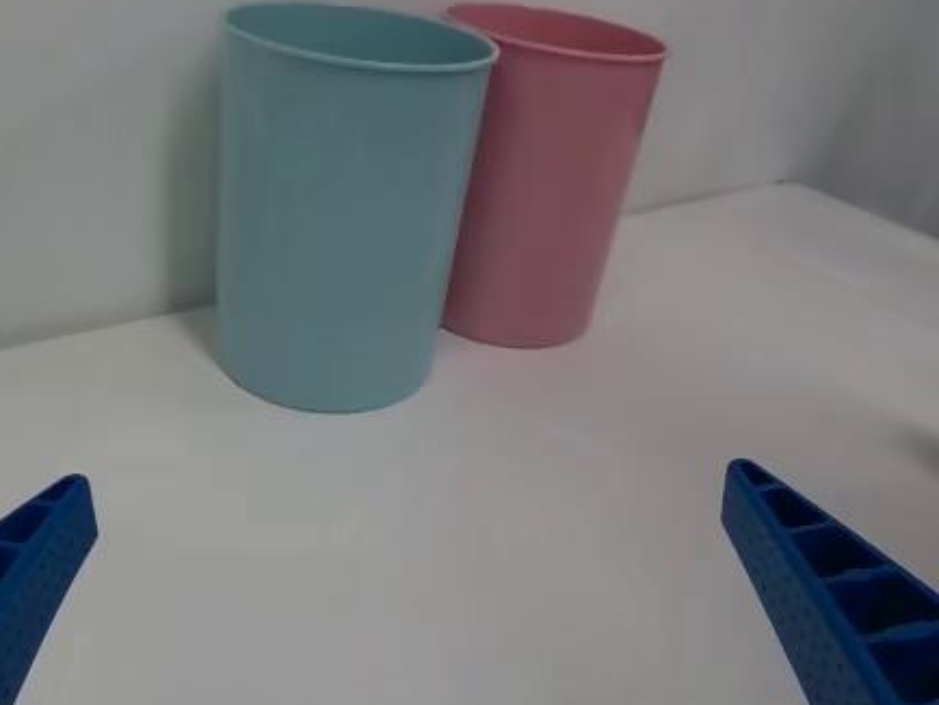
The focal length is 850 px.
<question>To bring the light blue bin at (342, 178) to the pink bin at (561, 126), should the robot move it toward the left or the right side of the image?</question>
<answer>right</answer>
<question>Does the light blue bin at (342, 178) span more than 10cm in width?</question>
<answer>yes</answer>
